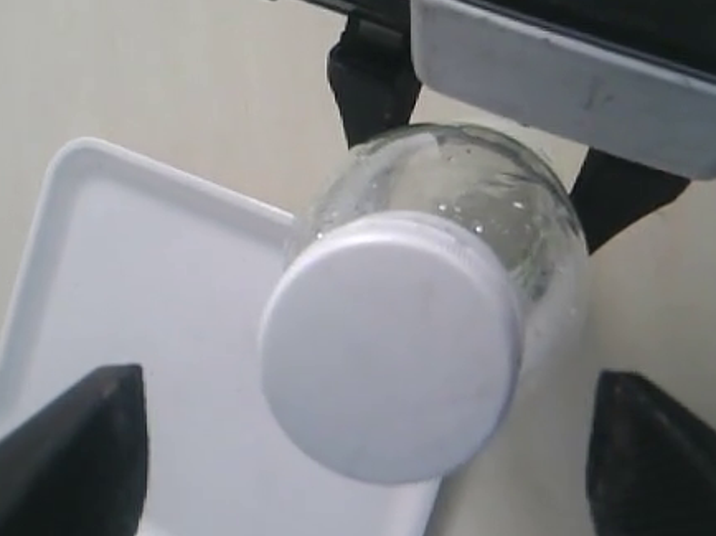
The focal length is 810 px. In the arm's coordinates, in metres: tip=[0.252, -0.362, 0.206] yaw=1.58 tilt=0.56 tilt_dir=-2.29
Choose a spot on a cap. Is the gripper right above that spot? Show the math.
Cap: at (391, 345)
Where the gripper would land: (384, 425)
Offset right in the image: about 0.001 m
Offset up in the image: about 0.012 m
Image right, in the arm's axes = (cos(yaw), sin(yaw)) = (cos(1.58), sin(1.58)) = (-0.009, 1.000)
Image up, in the arm's axes = (-sin(yaw), cos(yaw)) = (-1.000, -0.009)
Move = offset right * image right + offset up * image up = 0.001 * (-0.009, 1.000) + 0.012 * (-1.000, -0.009) = (-0.012, 0.001) m
New position = tip + move = (0.252, -0.362) + (-0.012, 0.001) = (0.240, -0.361) m
Distance to move = sqrt((-0.012)^2 + 0.001^2) = 0.012 m
Lined up (within 0.02 m)? 0.012 < 0.02, so yes
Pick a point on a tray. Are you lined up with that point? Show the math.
Tray: at (126, 317)
Where the gripper would land: (384, 425)
Offset right in the image: about -0.244 m
Offset up in the image: about -0.022 m (as if seen from straight overhead; perspective puts the point's pixel above the landing spot)
Image right, in the arm's axes = (cos(yaw), sin(yaw)) = (cos(1.58), sin(1.58)) = (-0.009, 1.000)
Image up, in the arm's axes = (-sin(yaw), cos(yaw)) = (-1.000, -0.009)
Move = offset right * image right + offset up * image up = -0.244 * (-0.009, 1.000) + (-0.022) * (-1.000, -0.009) = (0.024, -0.244) m
New position = tip + move = (0.252, -0.362) + (0.024, -0.244) = (0.276, -0.606) m
Distance to move = sqrt(0.024^2 + (-0.244)^2) = 0.245 m
Lined up (within 0.02 m)? 0.245 >= 0.02, so no
